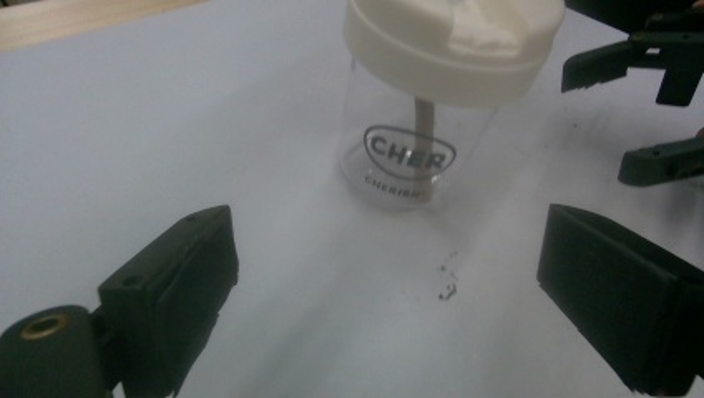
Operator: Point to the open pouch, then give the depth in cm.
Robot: I don't see any open pouch in this image.
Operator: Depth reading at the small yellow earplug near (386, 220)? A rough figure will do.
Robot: I don't see any small yellow earplug in this image.
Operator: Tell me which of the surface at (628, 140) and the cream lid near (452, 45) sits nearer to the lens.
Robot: The cream lid near (452, 45)
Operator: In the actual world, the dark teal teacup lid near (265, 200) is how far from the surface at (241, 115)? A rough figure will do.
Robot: I'd need a view that shows the dark teal teacup lid, and this one doesn't.
